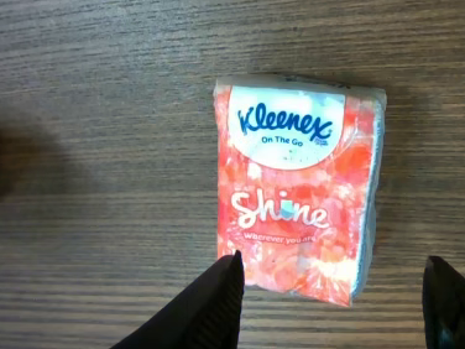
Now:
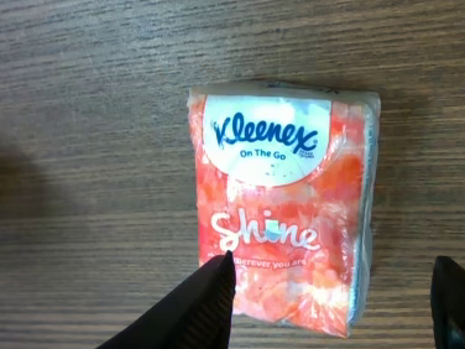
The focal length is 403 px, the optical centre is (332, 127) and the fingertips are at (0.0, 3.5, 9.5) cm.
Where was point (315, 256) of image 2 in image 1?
[324, 234]
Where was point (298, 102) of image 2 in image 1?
[316, 95]
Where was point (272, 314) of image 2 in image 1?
[282, 286]
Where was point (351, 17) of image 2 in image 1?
[363, 20]
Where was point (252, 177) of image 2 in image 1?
[271, 161]
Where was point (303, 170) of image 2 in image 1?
[318, 156]
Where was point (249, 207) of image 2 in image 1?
[266, 188]
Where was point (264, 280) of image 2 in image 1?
[277, 254]
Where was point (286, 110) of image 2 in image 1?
[304, 102]
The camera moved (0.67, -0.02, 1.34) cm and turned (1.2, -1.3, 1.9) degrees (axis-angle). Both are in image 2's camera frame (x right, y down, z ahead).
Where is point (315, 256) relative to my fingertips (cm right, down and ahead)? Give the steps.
Same point in image 1: (324, 234)
Lens distortion: small
Without the rotation = (324, 234) rotated by (-1.2, 1.3, -1.9) degrees = (337, 243)
Shift in x = 337 − 315 = 22 px
Pixels from centre = 337 − 332 = 5 px
Depth = (focal length × move right − pixels from centre × move ahead) ÷ shift = (403 × 0.67 − 5 × 1.34) ÷ 22 = (270.01 − 6.7) ÷ 22 = 263.31 ÷ 22 = 12.0 cm
Right of the camera = (x − centre x) × depth ÷ focal length = (315 − 332) × 12.0 ÷ 403 = -0.5 cm
Down from the camera = (y − centre y) × depth ÷ focal length = (256 − 127) × 12.0 ÷ 403 = 3.8 cm
Offset = (right, down, depth) − fingertips = (-0.5, 3.8, 12.0) − (0.0, 3.5, 9.5) = (-0.5, 0.3, 2.5) cm
Between the fingers? no
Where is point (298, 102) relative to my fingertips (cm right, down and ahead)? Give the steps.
Same point in image 1: (316, 95)
Lens distortion: small
Without the rotation = (316, 95) rotated by (-1.2, 1.3, -1.9) degrees = (324, 104)
Shift in x = 324 − 298 = 26 px
Pixels from centre = 324 − 332 = -8 px
Depth = (focal length × move right − pixels from centre × move ahead) ÷ shift = (403 × 0.67 − (-8) × 1.34) ÷ 26 = (270.01 − (-10.72)) ÷ 26 = 280.73 ÷ 26 = 10.8 cm
Right of the camera = (x − centre x) × depth ÷ focal length = (298 − 332) × 10.8 ÷ 403 = -0.9 cm
Down from the camera = (y − centre y) × depth ÷ focal length = (102 − 127) × 10.8 ÷ 403 = -0.7 cm
Offset = (right, down, depth) − fingertips = (-0.9, -0.7, 10.8) − (0.0, 3.5, 9.5) = (-0.9, -4.2, 1.3) cm
Between the fingers? no
